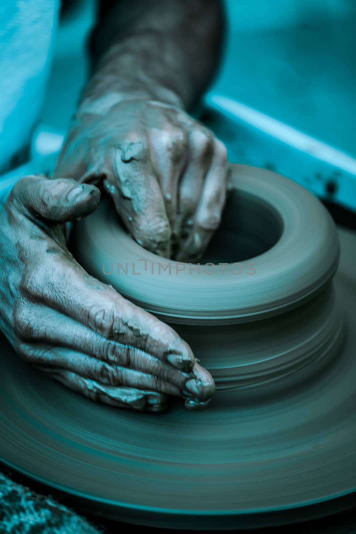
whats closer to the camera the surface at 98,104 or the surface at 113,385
The surface at 113,385.
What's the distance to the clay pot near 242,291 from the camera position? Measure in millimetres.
427 mm.
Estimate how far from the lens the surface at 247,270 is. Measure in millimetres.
439 mm.
